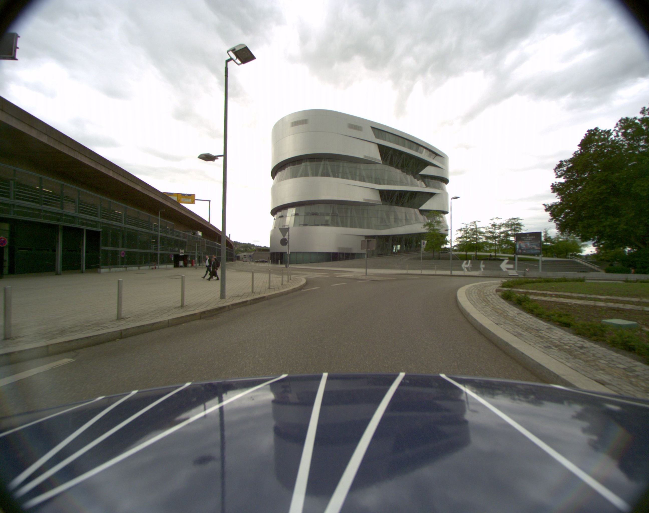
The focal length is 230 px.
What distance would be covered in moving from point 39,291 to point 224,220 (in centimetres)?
1054

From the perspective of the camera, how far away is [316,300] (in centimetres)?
927

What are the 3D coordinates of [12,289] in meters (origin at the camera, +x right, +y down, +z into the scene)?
(-15.50, 1.49, 11.29)

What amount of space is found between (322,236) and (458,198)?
154ft

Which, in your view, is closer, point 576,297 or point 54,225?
point 576,297

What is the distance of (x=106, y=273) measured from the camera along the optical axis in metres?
21.7

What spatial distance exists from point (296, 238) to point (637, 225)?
63809mm

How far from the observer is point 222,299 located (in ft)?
25.7

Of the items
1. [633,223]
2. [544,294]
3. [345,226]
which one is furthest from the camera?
[345,226]

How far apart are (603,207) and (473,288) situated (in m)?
40.0

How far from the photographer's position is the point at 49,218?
16.4m

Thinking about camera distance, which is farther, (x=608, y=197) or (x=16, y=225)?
(x=608, y=197)

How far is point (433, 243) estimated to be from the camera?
56.4 meters

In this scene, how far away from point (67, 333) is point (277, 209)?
75.6 m

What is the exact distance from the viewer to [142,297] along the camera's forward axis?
29.7 ft

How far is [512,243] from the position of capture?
54.7 metres

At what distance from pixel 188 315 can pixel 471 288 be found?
11.1 meters

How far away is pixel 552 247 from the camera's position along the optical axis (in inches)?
3012

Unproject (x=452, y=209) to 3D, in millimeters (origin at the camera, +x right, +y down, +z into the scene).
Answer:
(13809, -5407, 24753)

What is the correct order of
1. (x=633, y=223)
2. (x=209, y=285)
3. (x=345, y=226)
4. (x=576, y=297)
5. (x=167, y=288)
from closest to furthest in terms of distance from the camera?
(x=576, y=297)
(x=167, y=288)
(x=209, y=285)
(x=633, y=223)
(x=345, y=226)

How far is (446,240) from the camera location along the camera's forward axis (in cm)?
5792

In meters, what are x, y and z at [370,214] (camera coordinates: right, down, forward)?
(14.65, -14.70, 75.01)

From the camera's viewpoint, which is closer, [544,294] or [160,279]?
[544,294]
